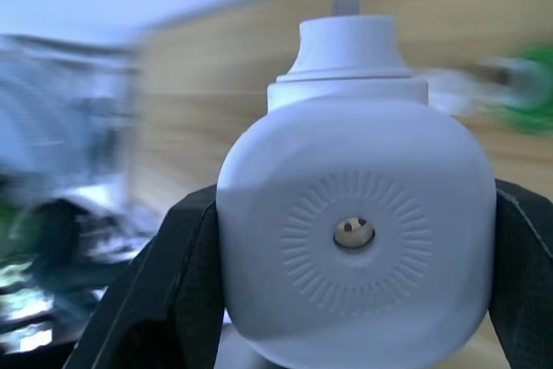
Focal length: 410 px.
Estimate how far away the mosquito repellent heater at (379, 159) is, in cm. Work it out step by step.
Actual span ≈ 5.2 cm
Edge pixels: (225, 159), (487, 159)
Span in pixels = 487 - 225 = 262 px
Distance = focal length * actual span / span in pixels = 410 * 5.2 / 262 = 8.1 cm
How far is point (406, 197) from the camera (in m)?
0.08
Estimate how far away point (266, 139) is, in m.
0.08
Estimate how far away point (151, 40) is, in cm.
77.6
